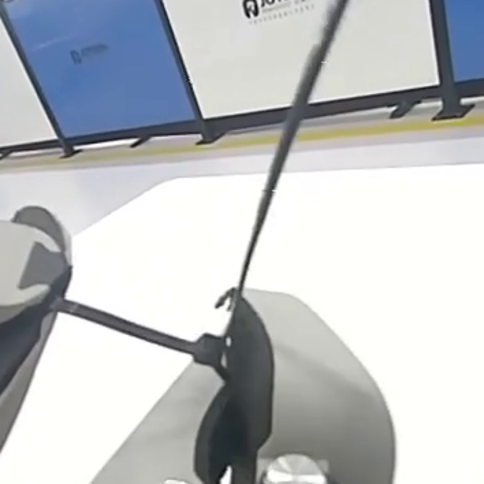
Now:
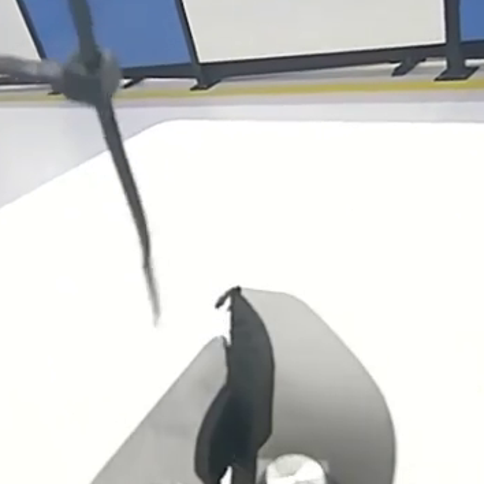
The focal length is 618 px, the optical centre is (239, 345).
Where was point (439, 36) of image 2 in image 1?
[433, 78]
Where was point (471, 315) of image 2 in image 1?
[462, 350]
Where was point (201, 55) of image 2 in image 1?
[204, 112]
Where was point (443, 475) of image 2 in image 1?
out of view
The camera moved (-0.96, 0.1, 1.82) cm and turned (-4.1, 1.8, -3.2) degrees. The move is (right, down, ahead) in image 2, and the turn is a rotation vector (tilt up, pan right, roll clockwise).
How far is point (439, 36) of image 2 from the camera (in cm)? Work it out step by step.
In image 1: (433, 78)
Lens distortion: small
Corrected for the turn = (433, 78) rotated by (4.1, -1.8, 3.2) degrees = (434, 38)
Shift in x = 434 - 439 = -5 px, too small to triangulate
Depth by eye ~ 234.4 cm
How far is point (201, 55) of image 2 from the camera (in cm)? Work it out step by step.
In image 1: (204, 112)
Lens distortion: small
Corrected for the turn = (204, 112) rotated by (4.1, -1.8, 3.2) degrees = (198, 57)
Shift in x = 198 - 201 = -3 px, too small to triangulate
Depth by eye ~ 303.1 cm
